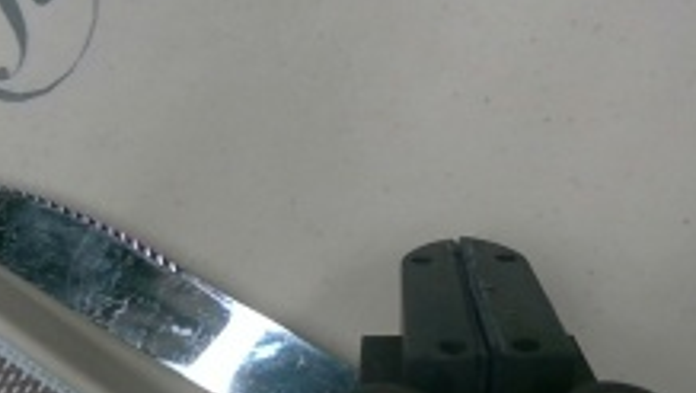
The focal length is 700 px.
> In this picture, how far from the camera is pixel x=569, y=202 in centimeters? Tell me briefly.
Estimated at 11.6cm.
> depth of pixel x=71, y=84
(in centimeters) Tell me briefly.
Its depth is about 13.6cm.
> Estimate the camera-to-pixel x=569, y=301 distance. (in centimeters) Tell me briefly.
I'd estimate 11.4cm.
